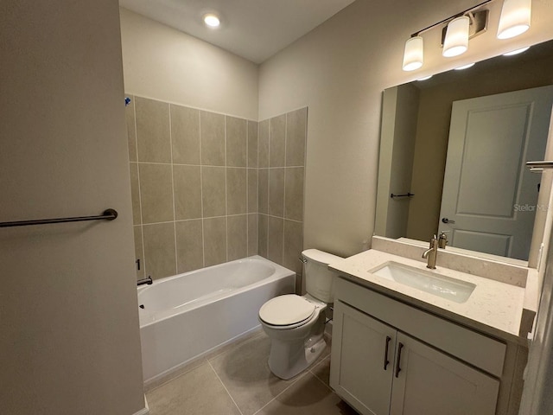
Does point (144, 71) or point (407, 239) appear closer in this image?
point (407, 239)

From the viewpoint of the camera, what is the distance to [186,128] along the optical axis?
2061 millimetres

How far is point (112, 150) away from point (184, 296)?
1.59 m

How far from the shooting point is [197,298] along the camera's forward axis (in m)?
2.24

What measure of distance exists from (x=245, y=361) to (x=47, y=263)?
1.36m

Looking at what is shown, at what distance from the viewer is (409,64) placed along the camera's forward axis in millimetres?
1295

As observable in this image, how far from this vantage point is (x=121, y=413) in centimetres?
117

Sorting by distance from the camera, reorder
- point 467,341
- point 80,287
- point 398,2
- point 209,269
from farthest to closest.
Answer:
point 209,269
point 398,2
point 80,287
point 467,341

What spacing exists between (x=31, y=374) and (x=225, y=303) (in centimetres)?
104

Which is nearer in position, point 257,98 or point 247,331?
point 247,331

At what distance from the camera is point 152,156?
1911mm

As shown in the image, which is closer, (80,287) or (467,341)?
(467,341)

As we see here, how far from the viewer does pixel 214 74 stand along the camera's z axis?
7.16 feet

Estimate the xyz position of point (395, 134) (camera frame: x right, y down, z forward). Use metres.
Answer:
(0.77, -0.48, 1.49)

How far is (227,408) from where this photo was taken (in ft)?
4.34

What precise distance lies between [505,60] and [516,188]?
1.99 ft

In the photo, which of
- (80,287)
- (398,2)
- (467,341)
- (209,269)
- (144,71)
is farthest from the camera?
(209,269)

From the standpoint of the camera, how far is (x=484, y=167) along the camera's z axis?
1.17 meters

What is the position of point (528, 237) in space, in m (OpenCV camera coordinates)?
(1.18, 0.14, 1.07)

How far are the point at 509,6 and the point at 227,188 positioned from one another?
2171 millimetres

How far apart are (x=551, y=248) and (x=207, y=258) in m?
2.34

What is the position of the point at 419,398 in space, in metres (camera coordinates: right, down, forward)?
(0.60, 0.81, 0.96)

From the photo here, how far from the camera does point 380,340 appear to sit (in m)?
1.08
